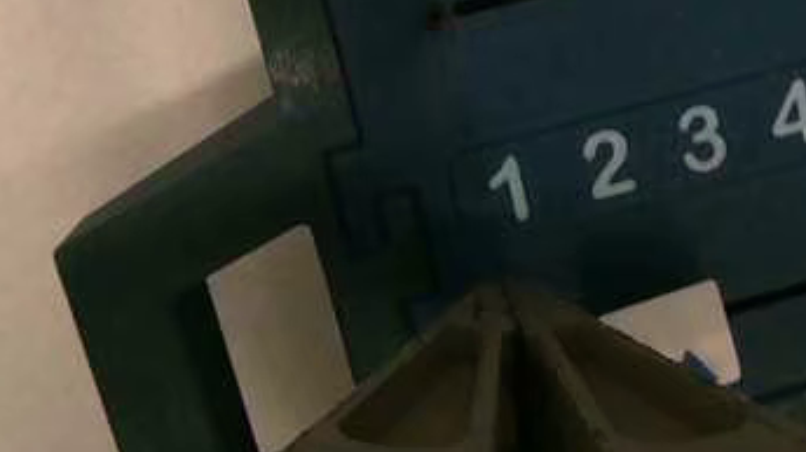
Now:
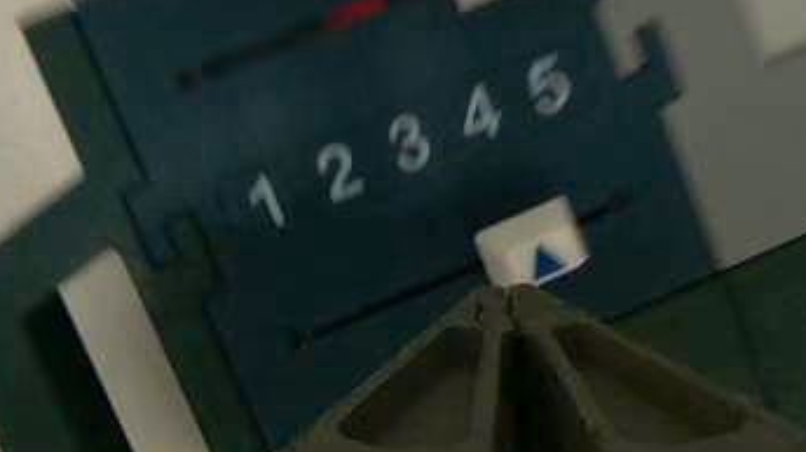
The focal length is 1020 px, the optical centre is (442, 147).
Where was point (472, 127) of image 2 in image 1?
[783, 129]
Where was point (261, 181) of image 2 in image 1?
[508, 161]
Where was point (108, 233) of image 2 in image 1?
[301, 203]
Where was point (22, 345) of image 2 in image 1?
[168, 337]
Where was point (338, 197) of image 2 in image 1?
[602, 195]
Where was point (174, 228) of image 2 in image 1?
[387, 207]
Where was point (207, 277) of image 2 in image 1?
[420, 276]
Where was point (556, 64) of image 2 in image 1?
out of view
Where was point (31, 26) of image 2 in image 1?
out of view
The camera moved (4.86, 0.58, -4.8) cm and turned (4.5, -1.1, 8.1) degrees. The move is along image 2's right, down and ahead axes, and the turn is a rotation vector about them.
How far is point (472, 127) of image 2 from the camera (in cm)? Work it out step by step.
In image 1: (783, 129)
Lens distortion: small
With the camera's turn undone = (783, 129) rotated by (-4.5, 1.1, -8.1) degrees = (804, 159)
Parallax in x = 804 - 472 = 332 px
Pixels from centre = 804 - 442 = 362 px
Depth = (focal length * move right - pixels from centre * move ahead) / parallax = (1020 * 4.86 - 362 * (-4.8)) / 332 = (4957.2 - (-1737.6)) / 332 = 6694.8 / 332 = 20.2 cm
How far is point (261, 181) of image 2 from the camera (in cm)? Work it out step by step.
In image 1: (508, 161)
Lens distortion: small
With the camera's turn undone = (508, 161) rotated by (-4.5, 1.1, -8.1) degrees = (535, 230)
Parallax in x = 535 - 261 = 274 px
Pixels from centre = 535 - 442 = 93 px
Depth = (focal length * move right - pixels from centre * move ahead) / parallax = (1020 * 4.86 - 93 * (-4.8)) / 274 = (4957.2 - (-446.4)) / 274 = 5403.6 / 274 = 19.7 cm
